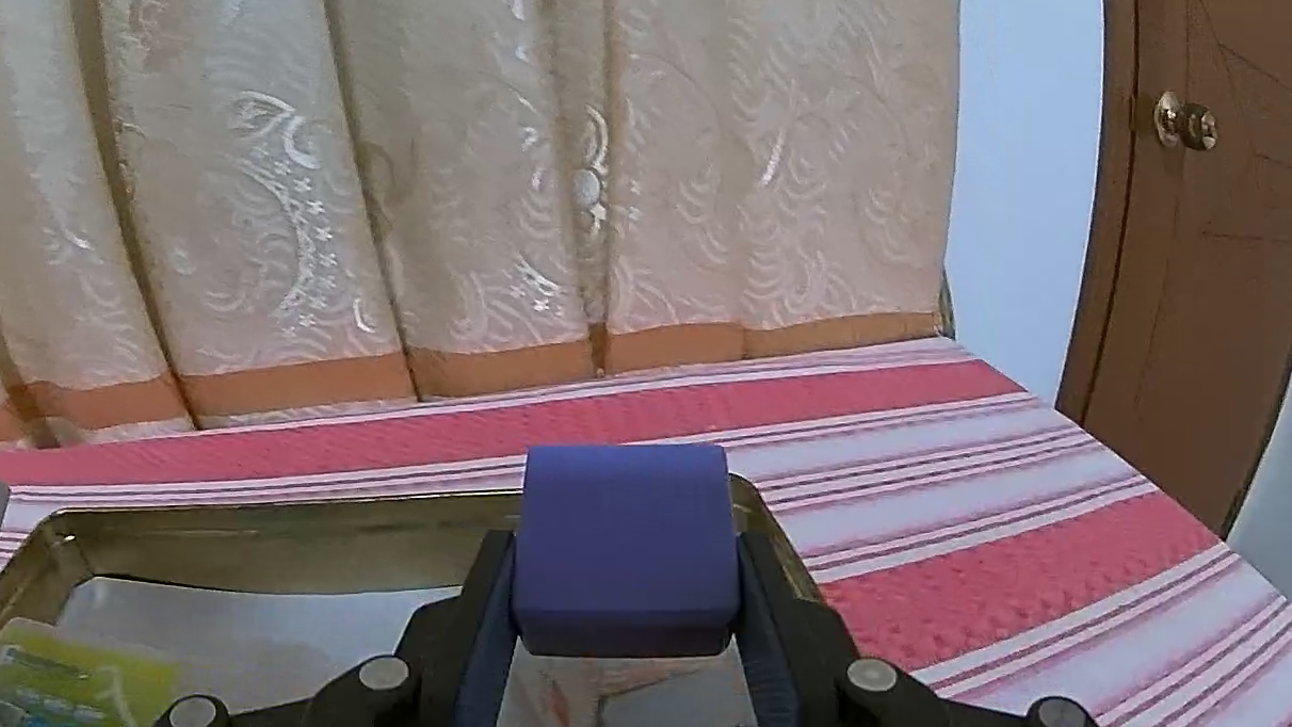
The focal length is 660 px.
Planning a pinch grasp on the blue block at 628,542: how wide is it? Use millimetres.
Maybe 38 millimetres.
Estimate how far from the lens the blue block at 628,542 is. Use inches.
The camera is 4.4 inches from the blue block at 628,542.
